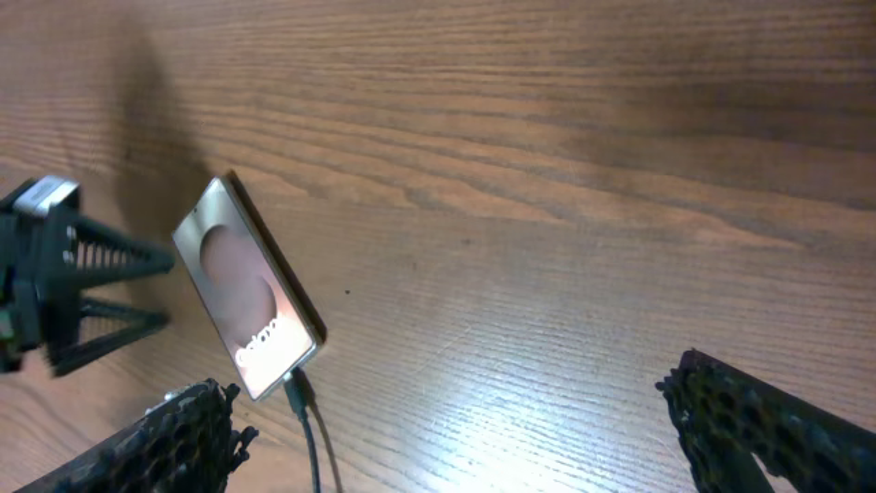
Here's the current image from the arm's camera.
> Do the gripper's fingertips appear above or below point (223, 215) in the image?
below
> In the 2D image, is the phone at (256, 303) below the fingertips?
no
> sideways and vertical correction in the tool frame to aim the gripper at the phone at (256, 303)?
left by 13.1cm and down by 10.2cm
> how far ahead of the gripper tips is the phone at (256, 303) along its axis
roughly 20.4cm
